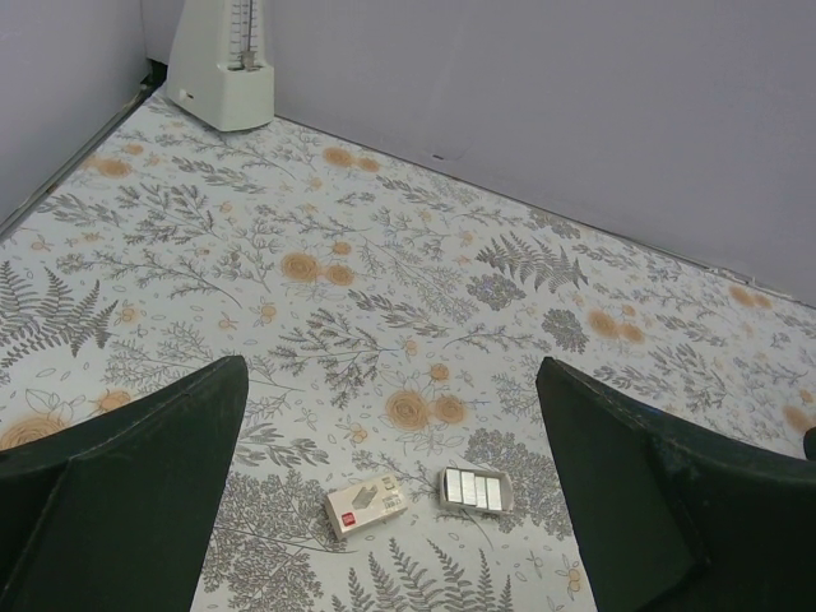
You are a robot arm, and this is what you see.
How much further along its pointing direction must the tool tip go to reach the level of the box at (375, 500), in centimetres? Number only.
4.6
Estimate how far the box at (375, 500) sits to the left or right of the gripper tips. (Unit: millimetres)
left 16
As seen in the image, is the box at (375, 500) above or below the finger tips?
below
